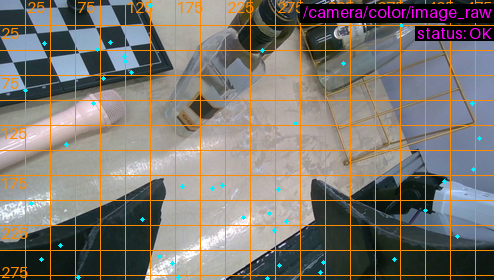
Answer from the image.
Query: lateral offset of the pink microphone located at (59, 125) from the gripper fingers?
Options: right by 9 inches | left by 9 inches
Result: left by 9 inches
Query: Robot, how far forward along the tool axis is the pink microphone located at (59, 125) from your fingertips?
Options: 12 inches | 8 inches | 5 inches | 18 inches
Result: 5 inches
